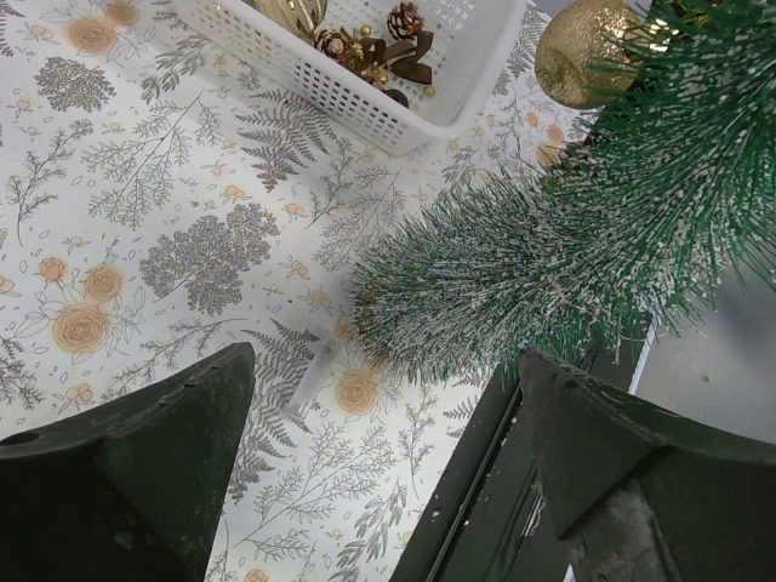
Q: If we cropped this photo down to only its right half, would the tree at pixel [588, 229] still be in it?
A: yes
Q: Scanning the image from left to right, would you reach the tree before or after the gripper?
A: after
